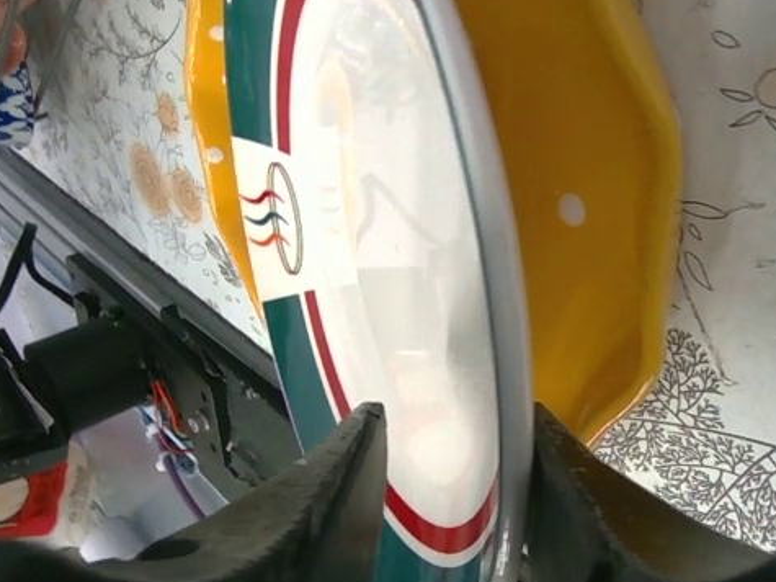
Looking through the camera, the yellow plate at (584,118) is about 16.2 cm away.
To grasp the yellow plate at (584,118), the jaws have to slide right.
